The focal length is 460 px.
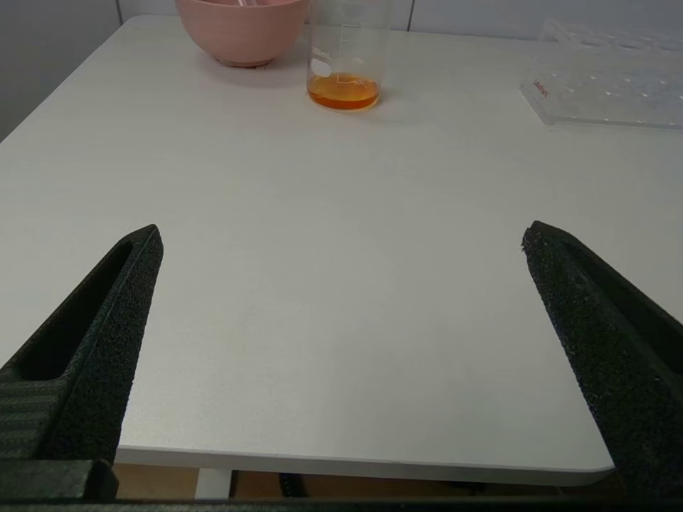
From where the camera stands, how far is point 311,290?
11.10 inches

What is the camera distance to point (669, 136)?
0.459 metres

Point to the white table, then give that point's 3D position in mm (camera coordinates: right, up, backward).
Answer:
(314, 284), at (-18, -18, -285)

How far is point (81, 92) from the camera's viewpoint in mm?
436

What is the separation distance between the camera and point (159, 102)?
1.424 feet

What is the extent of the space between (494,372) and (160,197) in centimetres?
25.4

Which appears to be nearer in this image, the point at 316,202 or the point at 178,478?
the point at 178,478

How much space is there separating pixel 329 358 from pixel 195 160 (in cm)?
21.4

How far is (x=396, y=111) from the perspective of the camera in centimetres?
45.6

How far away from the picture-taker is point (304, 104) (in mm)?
456

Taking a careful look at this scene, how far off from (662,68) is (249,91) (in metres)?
0.403

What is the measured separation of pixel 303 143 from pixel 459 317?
21.2cm

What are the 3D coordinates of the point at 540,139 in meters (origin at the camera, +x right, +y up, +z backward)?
(0.182, 0.107, -0.435)

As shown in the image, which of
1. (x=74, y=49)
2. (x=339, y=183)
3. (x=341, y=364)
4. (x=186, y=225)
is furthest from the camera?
(x=74, y=49)

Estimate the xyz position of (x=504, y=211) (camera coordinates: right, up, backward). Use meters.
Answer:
(0.122, 0.034, -0.355)

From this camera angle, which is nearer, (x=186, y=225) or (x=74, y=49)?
(x=186, y=225)

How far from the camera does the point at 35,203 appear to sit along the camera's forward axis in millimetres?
315

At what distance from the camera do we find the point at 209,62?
1.694ft
